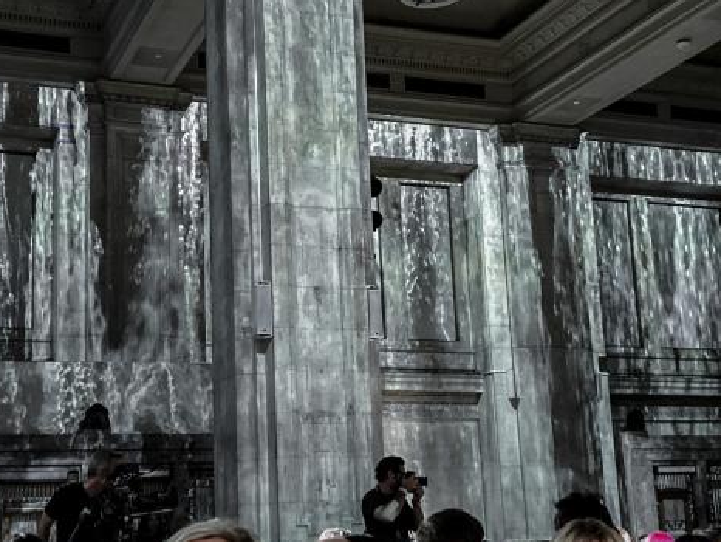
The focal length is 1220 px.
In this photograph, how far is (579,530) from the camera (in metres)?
3.31

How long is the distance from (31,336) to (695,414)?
31.5 ft

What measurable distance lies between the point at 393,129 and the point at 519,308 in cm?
299

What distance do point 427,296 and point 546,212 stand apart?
80.5 inches

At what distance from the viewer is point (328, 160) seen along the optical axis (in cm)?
933

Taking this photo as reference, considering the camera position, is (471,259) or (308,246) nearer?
(308,246)

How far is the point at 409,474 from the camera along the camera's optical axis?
28.9 ft

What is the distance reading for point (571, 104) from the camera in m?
17.0

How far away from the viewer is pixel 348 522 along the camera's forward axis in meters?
8.61

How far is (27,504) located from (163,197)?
166 inches

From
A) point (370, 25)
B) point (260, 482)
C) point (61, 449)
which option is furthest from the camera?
point (370, 25)

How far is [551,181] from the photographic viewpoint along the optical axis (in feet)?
56.8

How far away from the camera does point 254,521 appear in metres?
8.63

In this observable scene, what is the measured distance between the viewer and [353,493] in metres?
8.70

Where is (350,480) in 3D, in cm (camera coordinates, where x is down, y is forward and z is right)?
(150, 874, -7)

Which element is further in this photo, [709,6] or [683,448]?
[683,448]

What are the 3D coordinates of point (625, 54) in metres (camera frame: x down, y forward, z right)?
(-2.65, 15.22, 3.25)

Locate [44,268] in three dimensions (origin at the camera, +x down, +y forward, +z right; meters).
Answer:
(-0.03, 14.56, -3.81)

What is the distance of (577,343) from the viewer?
1691 centimetres

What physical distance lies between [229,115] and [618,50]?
24.3ft

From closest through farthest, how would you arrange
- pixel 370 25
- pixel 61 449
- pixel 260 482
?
pixel 260 482
pixel 61 449
pixel 370 25

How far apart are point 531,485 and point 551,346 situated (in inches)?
74.9

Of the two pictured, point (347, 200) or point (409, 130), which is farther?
point (409, 130)
